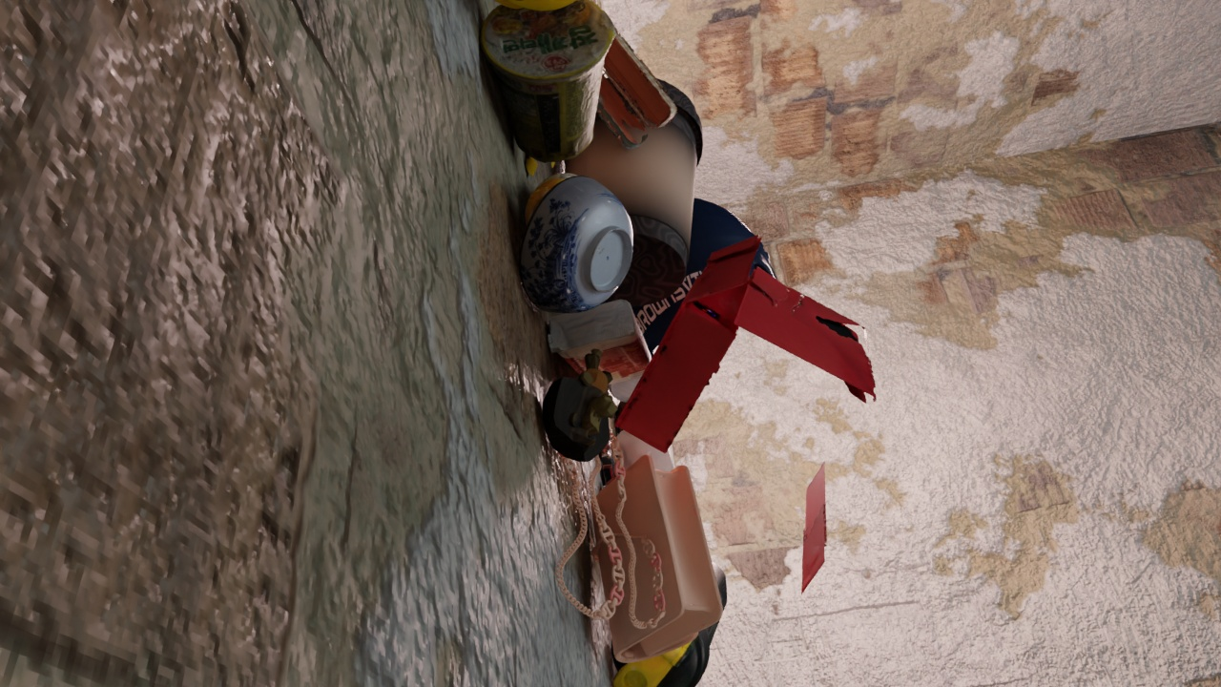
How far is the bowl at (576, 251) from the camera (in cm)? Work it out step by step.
Edge pixels: (568, 173), (568, 313)
Physical size ≈ 11.1 cm
Size in pixels = 313 - 173 = 140 px
Focal length ≈ 880 px
Depth = focal length * physical size / size in pixels = 880 * 11.1 / 140 = 69.8 cm
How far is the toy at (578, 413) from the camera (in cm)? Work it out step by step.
Edge pixels: (588, 353), (588, 461)
Physical size ≈ 8.6 cm
Size in pixels = 461 - 353 = 108 px
Depth = focal length * physical size / size in pixels = 880 * 8.6 / 108 = 70.1 cm
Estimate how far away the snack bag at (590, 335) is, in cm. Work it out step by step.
Edge pixels: (547, 341), (645, 341)
Physical size ≈ 9.6 cm
Size in pixels = 645 - 547 = 98 px
Depth = focal length * physical size / size in pixels = 880 * 9.6 / 98 = 86.2 cm
